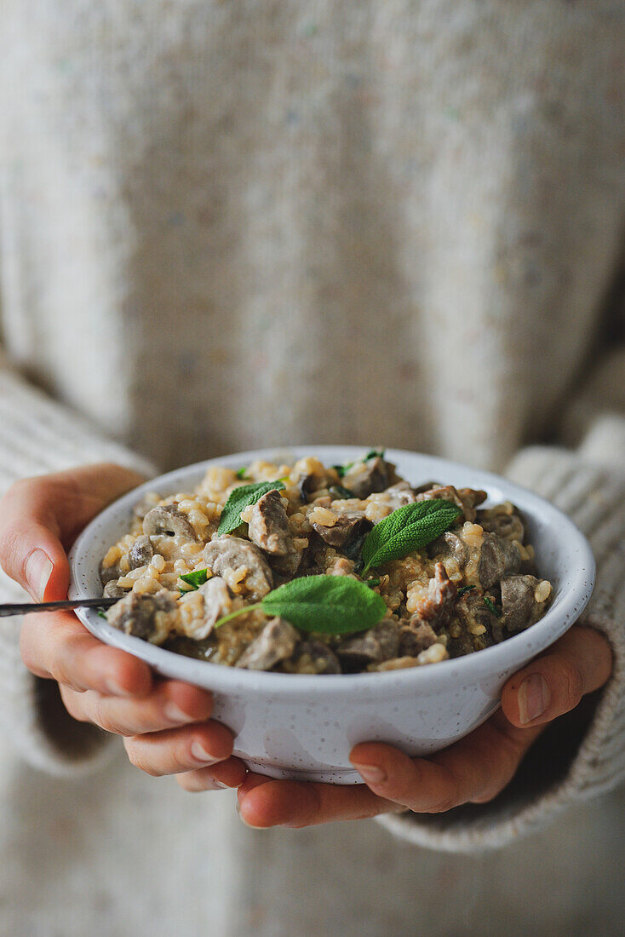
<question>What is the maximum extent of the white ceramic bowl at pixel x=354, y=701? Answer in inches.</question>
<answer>6.1 in</answer>
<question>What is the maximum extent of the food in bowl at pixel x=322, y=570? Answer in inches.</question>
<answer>6.4 in</answer>
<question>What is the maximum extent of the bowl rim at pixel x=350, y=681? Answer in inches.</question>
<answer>6.7 in</answer>
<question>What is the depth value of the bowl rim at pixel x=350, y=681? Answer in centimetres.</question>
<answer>32.0 cm</answer>
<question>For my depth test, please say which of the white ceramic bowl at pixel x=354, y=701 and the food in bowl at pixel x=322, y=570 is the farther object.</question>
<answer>The food in bowl</answer>
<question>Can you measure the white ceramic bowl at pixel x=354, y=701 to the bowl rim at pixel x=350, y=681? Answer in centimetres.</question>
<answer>0.8 cm</answer>
